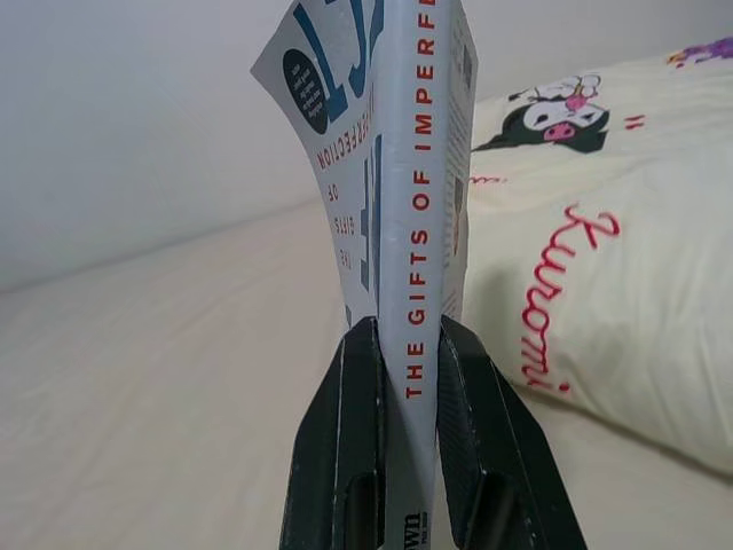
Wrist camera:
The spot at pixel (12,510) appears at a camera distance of 0.44 m.
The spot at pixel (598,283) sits 0.29 m from the camera.
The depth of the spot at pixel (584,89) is 0.71 m.
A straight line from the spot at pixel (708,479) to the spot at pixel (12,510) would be 0.57 m long.
